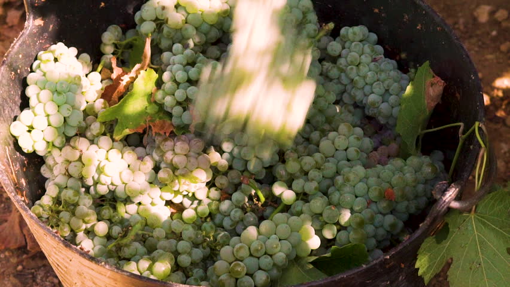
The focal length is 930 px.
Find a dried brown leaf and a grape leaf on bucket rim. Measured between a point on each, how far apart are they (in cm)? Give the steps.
Dried brown leaf: at (125, 76), depth ≈ 97.3 cm
Grape leaf on bucket rim: at (417, 107), depth ≈ 93.7 cm
Gap in the image plane ≈ 30.1 cm
Depth gap = 97.3 - 93.7 = 3.6 cm
Total distance = √(gap in the image plane² + depth gap²) = √(30.1² + 3.6²) = 30.3 cm
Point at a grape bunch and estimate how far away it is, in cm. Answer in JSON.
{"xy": [55, 98], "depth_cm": 92.8}
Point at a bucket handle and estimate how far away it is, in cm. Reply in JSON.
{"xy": [478, 194], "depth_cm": 81.2}
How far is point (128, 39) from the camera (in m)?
1.01
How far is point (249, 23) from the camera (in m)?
0.97
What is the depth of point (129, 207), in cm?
91.6
